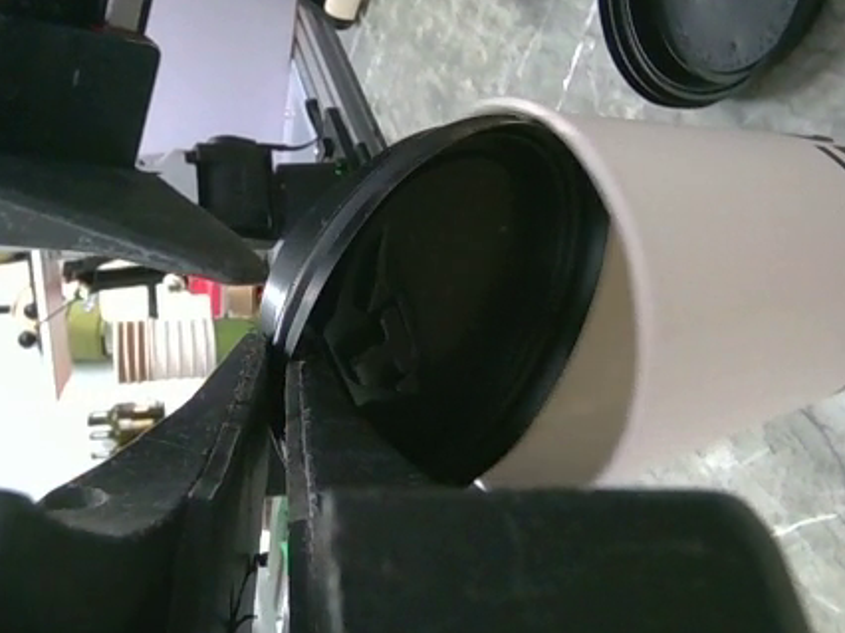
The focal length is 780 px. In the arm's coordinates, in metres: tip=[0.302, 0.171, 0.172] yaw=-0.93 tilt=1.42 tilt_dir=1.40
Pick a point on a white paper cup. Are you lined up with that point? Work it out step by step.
White paper cup: at (762, 282)
Where the gripper would land, going straight down: (624, 335)
Error right in the picture: about 0.015 m
Error up in the picture: about 0.012 m
Picture right, in the arm's axes = (cos(yaw), sin(yaw)) = (cos(-0.93), sin(-0.93)) = (0.598, -0.802)
Picture up, in the arm's axes = (-sin(yaw), cos(yaw)) = (0.802, 0.598)
Move = error right * picture right + error up * picture up = 0.015 * (0.598, -0.802) + 0.012 * (0.802, 0.598) = (0.019, -0.005) m
New position = tip + move = (0.302, 0.171) + (0.019, -0.005) = (0.321, 0.166) m
Distance to move = sqrt(0.019^2 + (-0.005)^2) = 0.01965 m
Lined up (within 0.02 m)? 0.01965 < 0.02, so yes
